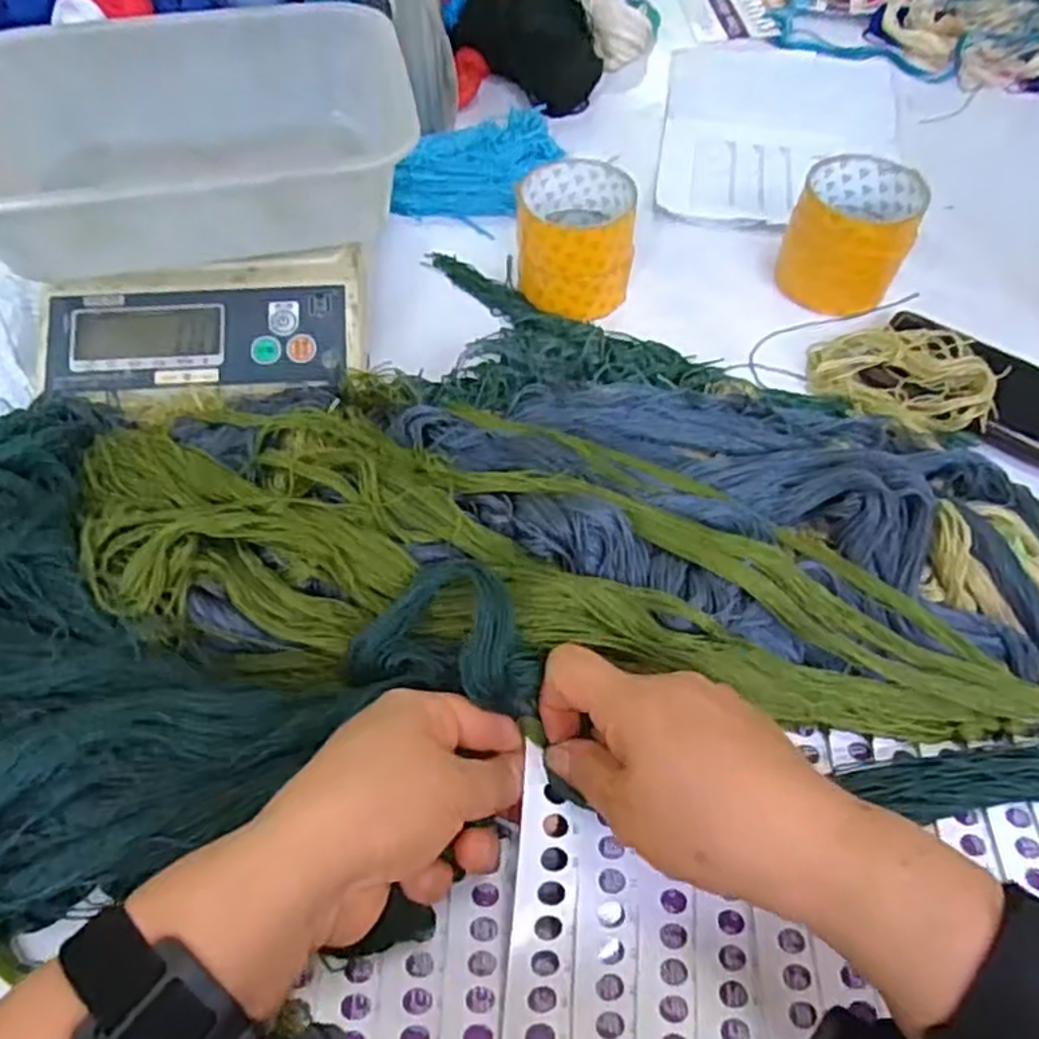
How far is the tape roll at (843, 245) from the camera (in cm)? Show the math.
Edges: (882, 158), (819, 314)
Physical size ≈ 12.2 cm
Size in pixels = √((882 - 819)² + (314 - 158)²) = 168 px
Focal length ≈ 810 px
Distance = focal length · physical size / size in pixels = 810 · 12.2 / 168 = 58.8 cm
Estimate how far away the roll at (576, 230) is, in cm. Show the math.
Edges: (576, 158), (576, 320)
Physical size ≈ 11.6 cm
Size in pixels = 320 - 158 = 162 px
Distance = focal length · physical size / size in pixels = 810 · 11.6 / 162 = 58.0 cm
